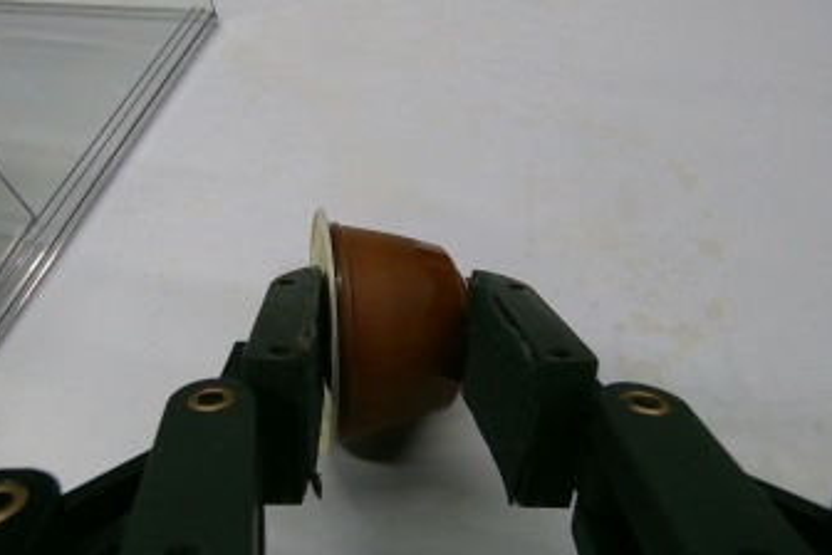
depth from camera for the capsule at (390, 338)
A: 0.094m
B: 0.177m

A

